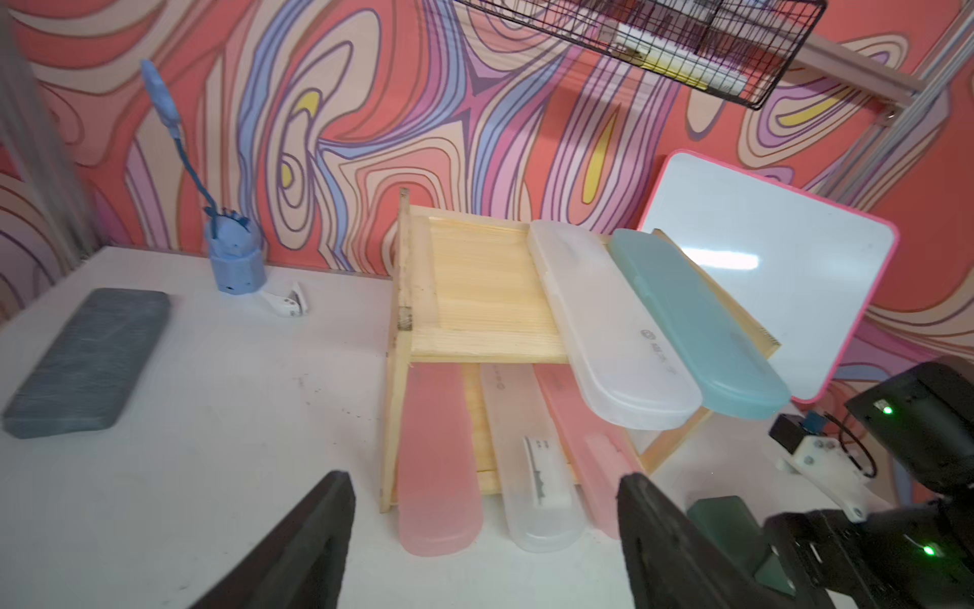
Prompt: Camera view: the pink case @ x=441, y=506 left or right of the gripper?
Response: Left, as far as I can tell.

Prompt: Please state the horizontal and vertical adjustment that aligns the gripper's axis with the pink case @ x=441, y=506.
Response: You'd move 4.3 cm to the left and 20.8 cm down.

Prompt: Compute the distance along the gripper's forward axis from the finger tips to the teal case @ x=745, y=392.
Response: 11.0 cm in the pointing direction.

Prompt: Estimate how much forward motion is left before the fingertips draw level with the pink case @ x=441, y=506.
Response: 13.4 cm.

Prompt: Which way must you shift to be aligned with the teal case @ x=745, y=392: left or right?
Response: My answer: right.

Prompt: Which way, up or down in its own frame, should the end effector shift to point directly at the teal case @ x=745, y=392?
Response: Shift down.

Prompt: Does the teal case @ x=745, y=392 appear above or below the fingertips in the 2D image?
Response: In the 2D image, the teal case @ x=745, y=392 is above the fingertips.

